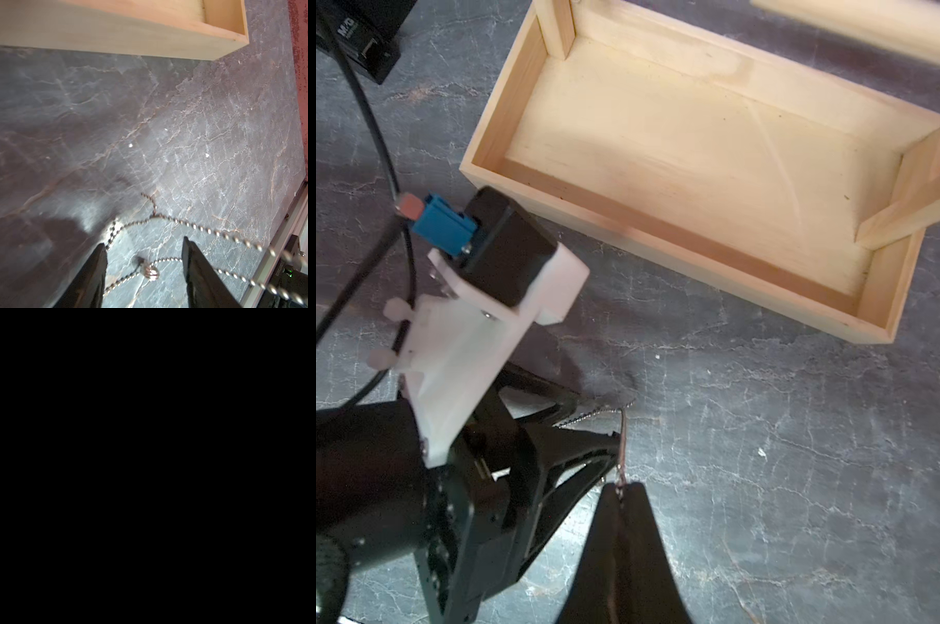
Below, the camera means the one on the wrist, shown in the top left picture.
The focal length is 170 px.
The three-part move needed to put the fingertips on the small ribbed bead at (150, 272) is 4 mm to the right, 49 mm down and 18 mm forward.
